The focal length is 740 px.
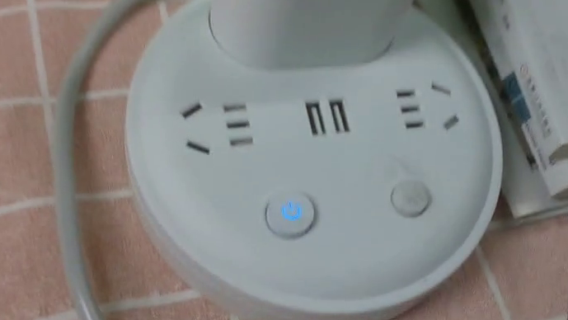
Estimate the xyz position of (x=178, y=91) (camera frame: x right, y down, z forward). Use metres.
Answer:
(-0.036, -0.024, 0.261)

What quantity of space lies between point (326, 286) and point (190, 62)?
0.305 ft

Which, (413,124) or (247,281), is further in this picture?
(413,124)

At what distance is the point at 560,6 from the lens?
0.292 metres

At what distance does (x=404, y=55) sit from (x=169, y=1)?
101 millimetres

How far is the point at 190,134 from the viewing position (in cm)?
25.5

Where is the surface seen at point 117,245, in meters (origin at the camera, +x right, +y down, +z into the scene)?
(-0.058, 0.030, 0.267)

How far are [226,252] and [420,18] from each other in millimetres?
124

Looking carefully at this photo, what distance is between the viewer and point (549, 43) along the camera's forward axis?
0.928ft

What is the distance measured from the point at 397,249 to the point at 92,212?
0.356 feet

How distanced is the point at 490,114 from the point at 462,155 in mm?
24

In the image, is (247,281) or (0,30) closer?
(247,281)

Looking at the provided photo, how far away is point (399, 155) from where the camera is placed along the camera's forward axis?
0.262 meters

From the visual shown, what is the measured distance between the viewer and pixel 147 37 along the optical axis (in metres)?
0.304

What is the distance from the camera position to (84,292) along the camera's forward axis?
251 millimetres

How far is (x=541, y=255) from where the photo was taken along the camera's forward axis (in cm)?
28.4

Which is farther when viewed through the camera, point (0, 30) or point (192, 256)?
point (0, 30)

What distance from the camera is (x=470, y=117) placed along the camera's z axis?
0.899 ft

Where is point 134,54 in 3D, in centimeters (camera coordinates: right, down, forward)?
(-5.9, -4.2, 30.0)

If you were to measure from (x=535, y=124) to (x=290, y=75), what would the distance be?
0.096 meters

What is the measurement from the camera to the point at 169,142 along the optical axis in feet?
0.830
